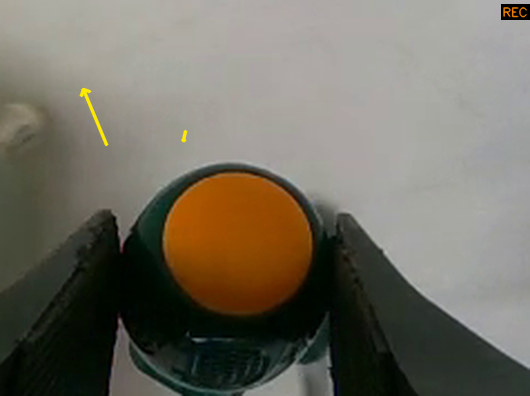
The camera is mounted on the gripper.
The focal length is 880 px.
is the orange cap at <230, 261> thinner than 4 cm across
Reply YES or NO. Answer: YES
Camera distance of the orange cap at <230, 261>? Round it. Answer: 13 cm
